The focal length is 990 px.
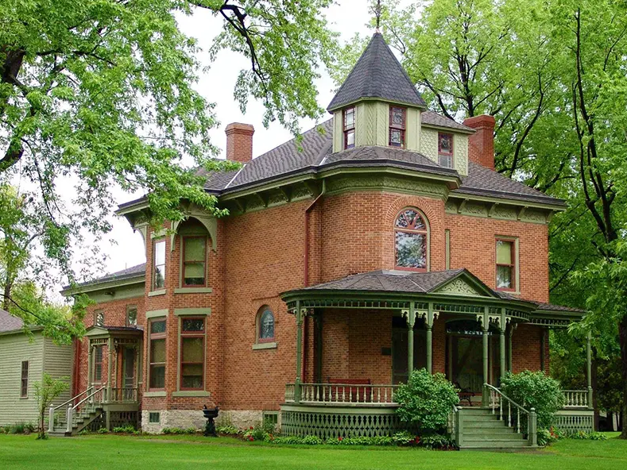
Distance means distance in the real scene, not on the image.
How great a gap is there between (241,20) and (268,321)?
9615 mm

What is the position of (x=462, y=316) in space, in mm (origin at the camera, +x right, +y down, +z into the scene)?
(4322, 2370, 28635)

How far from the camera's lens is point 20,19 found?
19096 mm

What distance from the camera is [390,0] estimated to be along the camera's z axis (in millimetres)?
44620

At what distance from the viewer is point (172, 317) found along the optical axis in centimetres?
3185

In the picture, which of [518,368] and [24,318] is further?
[518,368]

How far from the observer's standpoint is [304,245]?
28.8 m

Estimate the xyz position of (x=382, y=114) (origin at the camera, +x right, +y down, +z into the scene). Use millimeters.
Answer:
(2043, -3555, 29238)

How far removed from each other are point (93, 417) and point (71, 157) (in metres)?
18.7

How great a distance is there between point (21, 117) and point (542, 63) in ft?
75.5

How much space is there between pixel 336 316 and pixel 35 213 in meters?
9.25

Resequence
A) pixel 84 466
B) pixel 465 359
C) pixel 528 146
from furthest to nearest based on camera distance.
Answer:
pixel 528 146 → pixel 465 359 → pixel 84 466

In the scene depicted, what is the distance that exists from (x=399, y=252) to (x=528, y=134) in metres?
13.8

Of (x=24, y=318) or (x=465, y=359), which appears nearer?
(x=24, y=318)

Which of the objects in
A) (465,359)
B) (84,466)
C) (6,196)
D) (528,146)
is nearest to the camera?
(84,466)

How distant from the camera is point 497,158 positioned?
41.5 metres

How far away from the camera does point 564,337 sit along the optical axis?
130 ft

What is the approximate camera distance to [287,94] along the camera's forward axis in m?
25.6

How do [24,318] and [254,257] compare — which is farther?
[254,257]

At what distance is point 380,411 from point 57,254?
9.61m

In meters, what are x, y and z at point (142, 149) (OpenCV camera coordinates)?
(-3.18, -1.59, 18.41)

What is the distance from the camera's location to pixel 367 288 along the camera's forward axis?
84.2 ft

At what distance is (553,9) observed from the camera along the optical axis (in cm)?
3104
